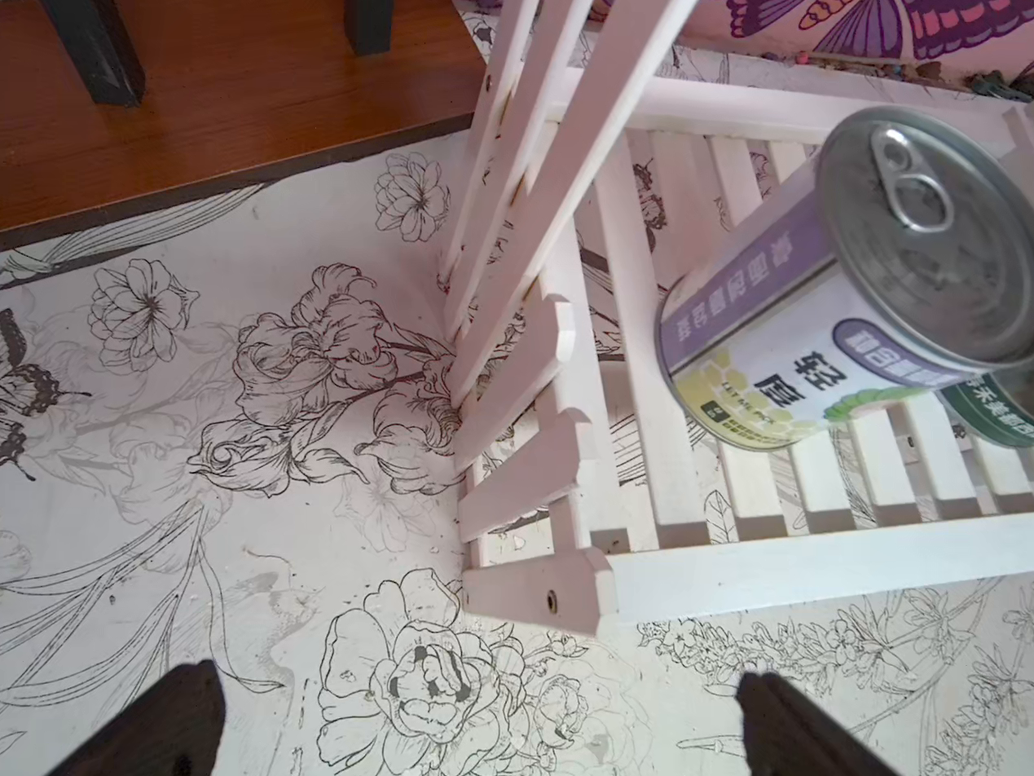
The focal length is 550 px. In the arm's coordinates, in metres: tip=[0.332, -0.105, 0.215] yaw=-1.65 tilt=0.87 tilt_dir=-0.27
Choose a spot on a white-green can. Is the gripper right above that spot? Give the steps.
White-green can: pixel (851, 282)
Spot straight below the gripper: (395, 646)
Gap right in the picture ≈ 0.091 m
Gap up in the picture ≈ 0.083 m
Picture right, in the arm's axes = (cos(yaw), sin(yaw)) = (cos(-1.65), sin(-1.65)) = (-0.079, -0.997)
Picture up, in the arm's axes = (-sin(yaw), cos(yaw)) = (0.997, -0.079)
Move = gap right * picture right + gap up * picture up = 0.091 * (-0.079, -0.997) + 0.083 * (0.997, -0.079) = (0.076, -0.097) m
New position = tip + move = (0.332, -0.105) + (0.076, -0.097) = (0.408, -0.202) m
Distance to move = sqrt(0.076^2 + (-0.097)^2) = 0.123 m
Lined up (within 0.02 m)? 0.123 >= 0.02, so no
